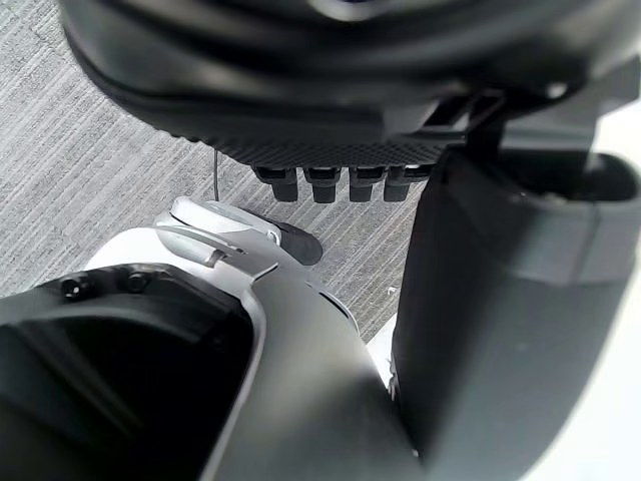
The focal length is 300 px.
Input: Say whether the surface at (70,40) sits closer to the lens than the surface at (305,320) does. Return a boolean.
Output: True
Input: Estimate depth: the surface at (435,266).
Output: 62 mm from the camera.
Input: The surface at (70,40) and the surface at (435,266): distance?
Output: 76 mm or so.
